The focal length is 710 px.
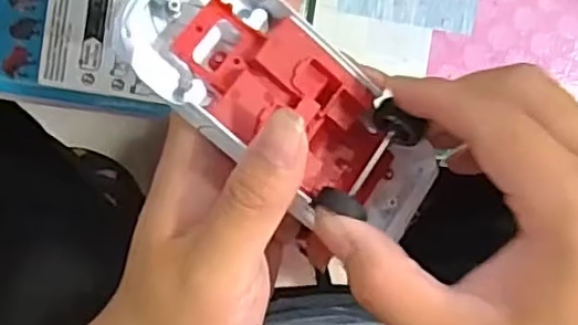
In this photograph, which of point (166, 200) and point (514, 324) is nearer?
point (514, 324)

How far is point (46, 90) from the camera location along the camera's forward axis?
1.108 feet

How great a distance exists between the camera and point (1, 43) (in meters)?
0.333

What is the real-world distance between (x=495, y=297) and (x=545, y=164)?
0.150 ft

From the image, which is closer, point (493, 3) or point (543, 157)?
point (543, 157)

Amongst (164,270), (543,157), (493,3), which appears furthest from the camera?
(493,3)

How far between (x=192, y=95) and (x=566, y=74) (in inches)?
8.17

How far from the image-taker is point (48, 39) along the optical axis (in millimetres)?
336

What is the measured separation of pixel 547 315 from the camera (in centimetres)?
21.0

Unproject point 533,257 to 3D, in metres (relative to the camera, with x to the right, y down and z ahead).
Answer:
(0.075, 0.029, 0.213)

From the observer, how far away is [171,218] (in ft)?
0.813

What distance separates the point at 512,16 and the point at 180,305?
22.3 cm

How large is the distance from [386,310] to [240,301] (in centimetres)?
4.9

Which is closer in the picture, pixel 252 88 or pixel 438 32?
pixel 252 88

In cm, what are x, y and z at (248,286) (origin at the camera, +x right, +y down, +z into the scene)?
(-1.4, 4.2, 24.0)

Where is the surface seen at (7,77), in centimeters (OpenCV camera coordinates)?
(-13.2, -4.0, 33.5)

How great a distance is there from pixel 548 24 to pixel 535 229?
0.178 meters

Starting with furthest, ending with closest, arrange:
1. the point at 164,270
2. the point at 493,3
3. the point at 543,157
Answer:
the point at 493,3
the point at 164,270
the point at 543,157

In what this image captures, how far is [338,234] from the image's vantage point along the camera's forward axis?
238mm

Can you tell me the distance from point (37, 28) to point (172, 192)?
13.7cm

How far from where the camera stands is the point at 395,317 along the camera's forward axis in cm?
22.6

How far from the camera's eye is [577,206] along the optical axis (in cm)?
20.4

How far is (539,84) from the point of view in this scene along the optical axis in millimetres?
232
